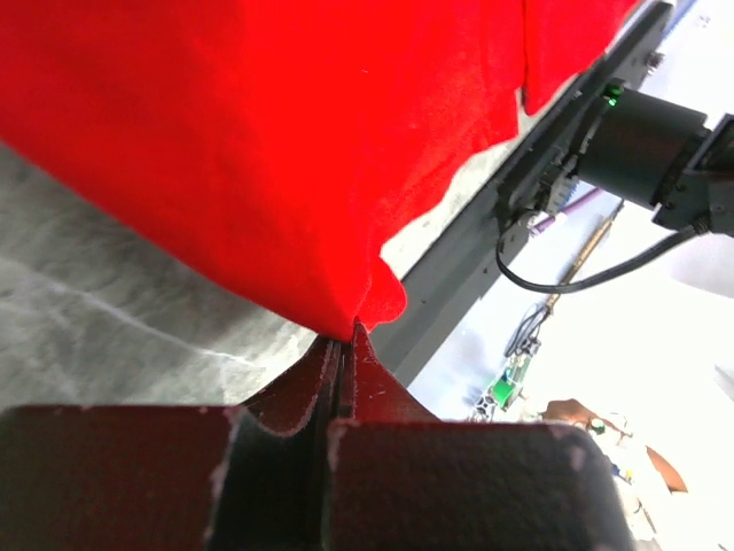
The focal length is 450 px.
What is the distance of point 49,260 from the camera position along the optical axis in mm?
88

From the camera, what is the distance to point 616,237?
2.615 feet

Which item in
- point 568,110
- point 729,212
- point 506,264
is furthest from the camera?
point 506,264

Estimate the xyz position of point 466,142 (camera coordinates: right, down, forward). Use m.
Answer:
(0.044, -0.059, 0.195)

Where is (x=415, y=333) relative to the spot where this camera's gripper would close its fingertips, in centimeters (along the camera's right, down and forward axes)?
(3.6, 1.6, 12.3)

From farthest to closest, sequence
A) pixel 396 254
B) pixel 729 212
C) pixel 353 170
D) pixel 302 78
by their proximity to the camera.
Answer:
pixel 729 212, pixel 396 254, pixel 353 170, pixel 302 78

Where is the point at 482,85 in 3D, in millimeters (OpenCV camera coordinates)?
(47, -78, 180)

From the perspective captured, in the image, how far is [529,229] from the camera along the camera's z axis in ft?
1.106

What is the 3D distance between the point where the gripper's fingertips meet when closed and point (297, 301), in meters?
0.025

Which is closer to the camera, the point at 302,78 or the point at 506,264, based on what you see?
the point at 302,78

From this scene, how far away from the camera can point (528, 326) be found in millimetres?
636

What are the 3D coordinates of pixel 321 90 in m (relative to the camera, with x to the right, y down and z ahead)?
(-0.012, -0.050, 0.119)

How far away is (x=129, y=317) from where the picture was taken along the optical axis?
0.110m

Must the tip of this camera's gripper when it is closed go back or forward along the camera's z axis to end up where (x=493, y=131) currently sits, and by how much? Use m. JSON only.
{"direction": "forward", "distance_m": 0.060}

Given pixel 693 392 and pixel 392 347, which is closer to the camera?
pixel 392 347

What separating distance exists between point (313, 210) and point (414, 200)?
0.212 feet

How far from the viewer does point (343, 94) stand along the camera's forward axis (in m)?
0.126

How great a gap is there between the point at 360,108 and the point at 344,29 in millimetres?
24

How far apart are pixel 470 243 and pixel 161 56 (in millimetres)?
210

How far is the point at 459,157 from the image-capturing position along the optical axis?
0.647 ft

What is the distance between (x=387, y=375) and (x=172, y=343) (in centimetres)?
6.6

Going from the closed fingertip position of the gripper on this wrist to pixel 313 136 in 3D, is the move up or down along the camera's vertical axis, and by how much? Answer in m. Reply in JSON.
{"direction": "up", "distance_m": 0.057}

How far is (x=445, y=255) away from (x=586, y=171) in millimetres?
124

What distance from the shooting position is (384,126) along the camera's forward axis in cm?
14.7

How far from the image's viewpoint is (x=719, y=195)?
231 millimetres

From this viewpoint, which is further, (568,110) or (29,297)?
(568,110)

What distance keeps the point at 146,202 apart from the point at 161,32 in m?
0.034
